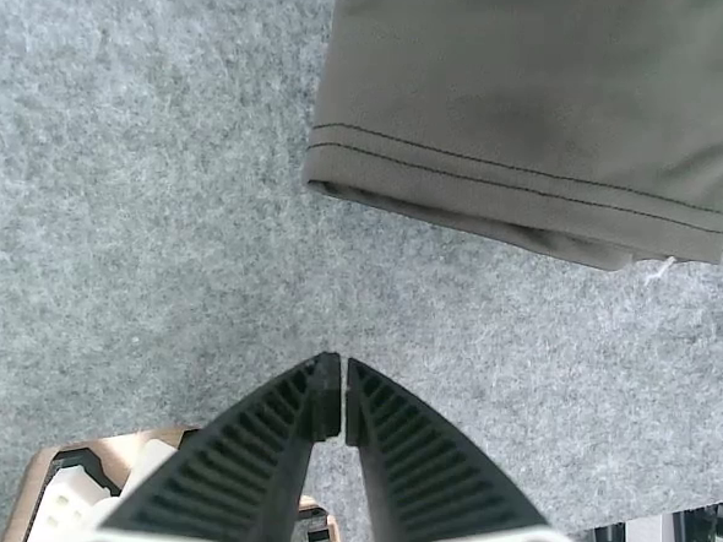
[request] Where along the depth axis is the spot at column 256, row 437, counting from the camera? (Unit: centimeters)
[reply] 10.3
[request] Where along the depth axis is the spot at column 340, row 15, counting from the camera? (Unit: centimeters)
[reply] 19.5
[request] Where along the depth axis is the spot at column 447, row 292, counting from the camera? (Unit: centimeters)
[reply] 25.4
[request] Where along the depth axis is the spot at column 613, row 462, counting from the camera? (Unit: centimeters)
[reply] 28.3
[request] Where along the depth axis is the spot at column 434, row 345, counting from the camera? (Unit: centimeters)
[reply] 25.8
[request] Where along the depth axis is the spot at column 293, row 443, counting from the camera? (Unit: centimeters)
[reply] 10.8
